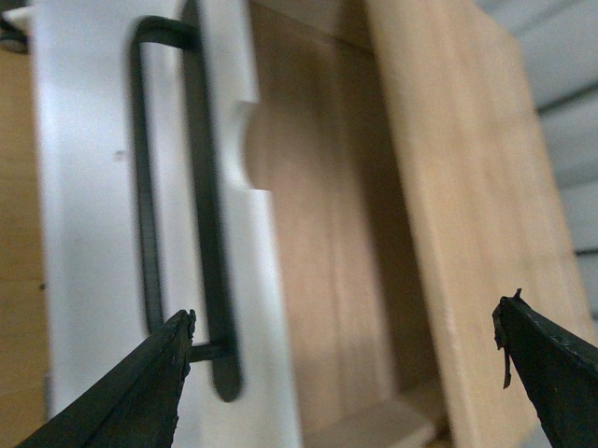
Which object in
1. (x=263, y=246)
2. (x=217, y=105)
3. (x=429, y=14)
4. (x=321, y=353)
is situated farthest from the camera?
(x=429, y=14)

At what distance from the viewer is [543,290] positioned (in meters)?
0.30

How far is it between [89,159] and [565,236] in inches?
18.05

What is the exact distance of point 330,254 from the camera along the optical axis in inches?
10.68

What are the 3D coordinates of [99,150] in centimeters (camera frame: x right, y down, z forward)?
(-17.1, -6.7, 31.6)

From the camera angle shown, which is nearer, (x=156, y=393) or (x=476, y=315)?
(x=156, y=393)

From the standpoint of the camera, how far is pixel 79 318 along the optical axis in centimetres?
27.6

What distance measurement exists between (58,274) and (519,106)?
0.45 m

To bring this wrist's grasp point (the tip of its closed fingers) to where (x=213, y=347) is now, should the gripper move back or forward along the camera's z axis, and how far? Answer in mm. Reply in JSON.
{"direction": "forward", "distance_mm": 58}

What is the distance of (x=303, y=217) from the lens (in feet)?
0.87

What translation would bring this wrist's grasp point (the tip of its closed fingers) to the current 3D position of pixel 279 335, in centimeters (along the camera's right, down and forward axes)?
(-1.6, 1.9, 4.5)

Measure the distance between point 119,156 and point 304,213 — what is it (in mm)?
179

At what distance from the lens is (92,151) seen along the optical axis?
1.024 ft

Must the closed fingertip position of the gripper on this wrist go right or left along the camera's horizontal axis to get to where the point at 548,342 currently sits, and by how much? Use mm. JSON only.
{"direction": "right", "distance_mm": 47}

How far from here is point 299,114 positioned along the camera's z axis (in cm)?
29.2

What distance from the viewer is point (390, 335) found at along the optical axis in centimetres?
28.9

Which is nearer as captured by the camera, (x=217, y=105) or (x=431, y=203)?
(x=217, y=105)

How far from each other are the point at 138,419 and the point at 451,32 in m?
0.34

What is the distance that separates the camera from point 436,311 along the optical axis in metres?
0.20

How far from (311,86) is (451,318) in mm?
212

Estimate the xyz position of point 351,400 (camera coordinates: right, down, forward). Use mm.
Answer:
(36, 119, 256)

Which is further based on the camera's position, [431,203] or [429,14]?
[429,14]

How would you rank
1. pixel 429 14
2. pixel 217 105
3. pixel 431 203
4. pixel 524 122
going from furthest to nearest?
pixel 524 122 → pixel 429 14 → pixel 431 203 → pixel 217 105

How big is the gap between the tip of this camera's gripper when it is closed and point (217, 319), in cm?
7.8

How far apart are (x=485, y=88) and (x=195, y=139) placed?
0.27 meters

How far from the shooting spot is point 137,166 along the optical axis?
0.17 metres

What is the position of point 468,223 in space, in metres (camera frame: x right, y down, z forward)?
(0.110, -0.003, 0.240)
